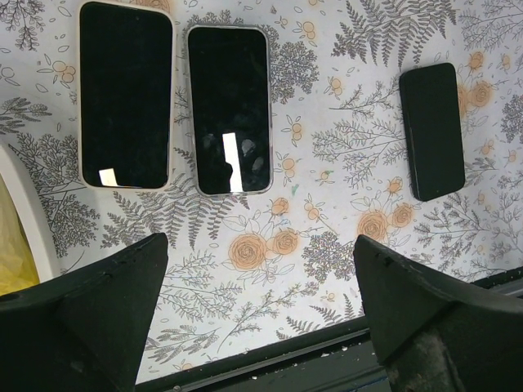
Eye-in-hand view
1. Locate a darker phone with one point.
(433, 131)
